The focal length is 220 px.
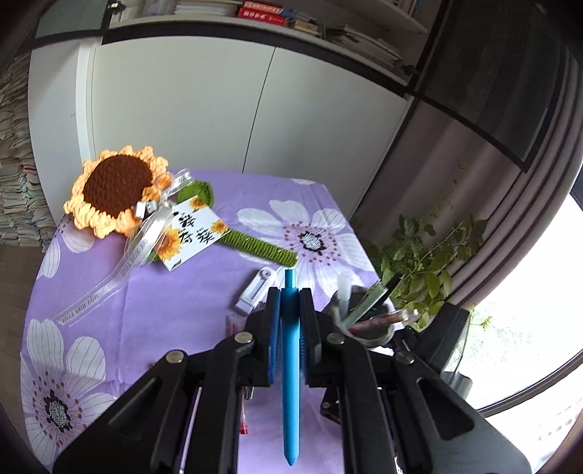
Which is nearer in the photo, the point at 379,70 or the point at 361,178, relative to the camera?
the point at 379,70

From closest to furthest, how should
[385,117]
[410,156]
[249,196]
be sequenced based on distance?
[249,196] → [385,117] → [410,156]

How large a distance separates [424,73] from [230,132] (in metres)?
0.72

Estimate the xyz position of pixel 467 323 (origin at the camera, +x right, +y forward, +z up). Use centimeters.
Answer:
(14.0, 12.8, -6.8)

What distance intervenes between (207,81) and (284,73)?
21.1cm

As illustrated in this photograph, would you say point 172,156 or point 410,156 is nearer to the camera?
point 172,156

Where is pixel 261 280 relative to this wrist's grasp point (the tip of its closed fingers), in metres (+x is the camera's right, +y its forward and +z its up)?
(-0.041, 0.160, -0.021)

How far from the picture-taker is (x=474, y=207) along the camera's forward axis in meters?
0.53

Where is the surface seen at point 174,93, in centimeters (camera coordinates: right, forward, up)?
(-31.5, 44.3, 38.7)

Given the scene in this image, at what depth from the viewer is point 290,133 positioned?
0.65 m

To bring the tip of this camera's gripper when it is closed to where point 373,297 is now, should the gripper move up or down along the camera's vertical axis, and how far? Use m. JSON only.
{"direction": "down", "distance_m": 0.021}

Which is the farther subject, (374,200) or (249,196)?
(374,200)

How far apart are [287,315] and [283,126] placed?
638 mm

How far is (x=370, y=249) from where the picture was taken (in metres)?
0.72

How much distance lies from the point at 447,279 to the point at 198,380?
0.70 m

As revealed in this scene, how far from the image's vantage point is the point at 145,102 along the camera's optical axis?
42.7 cm

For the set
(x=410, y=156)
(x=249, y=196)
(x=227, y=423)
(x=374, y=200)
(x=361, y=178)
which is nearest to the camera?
(x=227, y=423)

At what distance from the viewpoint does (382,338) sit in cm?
17.8

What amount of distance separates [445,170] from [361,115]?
0.35m

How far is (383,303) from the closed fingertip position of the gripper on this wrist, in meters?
0.12

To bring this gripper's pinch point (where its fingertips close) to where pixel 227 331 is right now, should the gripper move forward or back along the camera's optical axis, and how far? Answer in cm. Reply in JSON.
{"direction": "forward", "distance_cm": 10.7}

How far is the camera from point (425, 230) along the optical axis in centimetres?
55.7

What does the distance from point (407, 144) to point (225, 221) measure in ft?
2.53

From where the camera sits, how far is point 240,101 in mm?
528

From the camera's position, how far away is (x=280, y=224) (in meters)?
0.40

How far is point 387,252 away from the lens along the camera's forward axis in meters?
0.58

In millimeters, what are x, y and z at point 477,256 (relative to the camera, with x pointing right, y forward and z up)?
(578, 523, -58)
